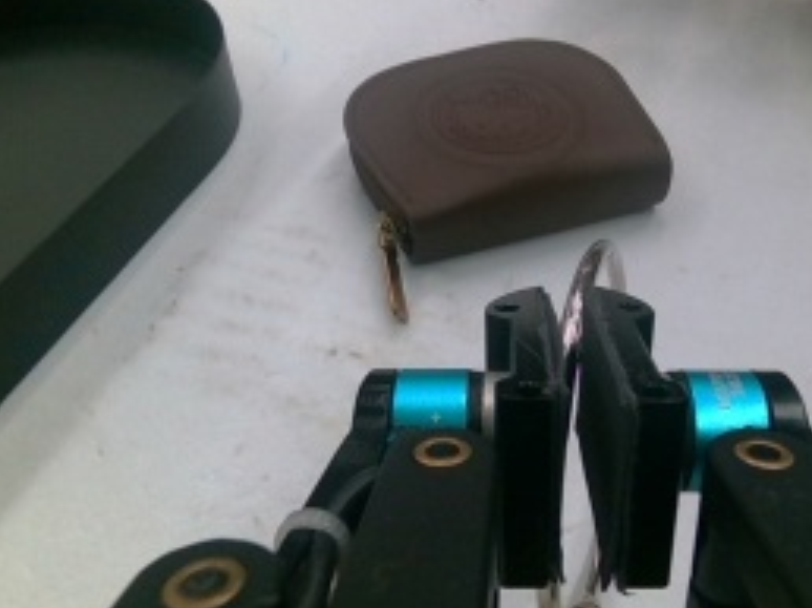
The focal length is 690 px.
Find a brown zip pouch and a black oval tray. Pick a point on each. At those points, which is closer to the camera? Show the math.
Brown zip pouch: at (505, 140), depth ~ 23.3 cm
Black oval tray: at (39, 99), depth ~ 27.6 cm
Depths: 23.3 < 27.6
Closer: brown zip pouch
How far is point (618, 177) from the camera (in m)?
0.235
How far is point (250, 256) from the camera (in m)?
0.230
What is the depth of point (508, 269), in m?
0.234
